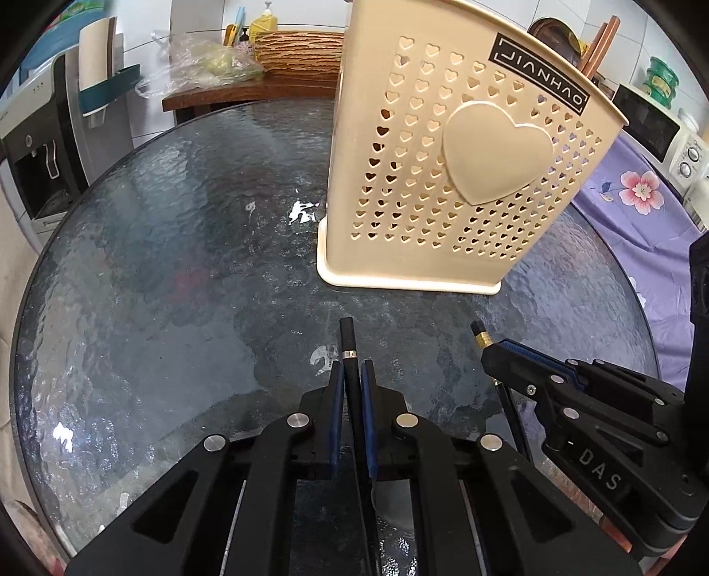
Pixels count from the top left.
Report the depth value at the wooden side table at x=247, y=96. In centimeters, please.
46.9 cm
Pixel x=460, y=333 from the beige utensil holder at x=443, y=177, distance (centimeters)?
9.6 cm
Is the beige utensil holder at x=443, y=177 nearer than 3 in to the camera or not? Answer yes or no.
no
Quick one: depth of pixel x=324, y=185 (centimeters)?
22.6 cm
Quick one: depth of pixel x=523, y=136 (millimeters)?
80 mm
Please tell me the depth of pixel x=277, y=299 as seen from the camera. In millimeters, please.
152 mm
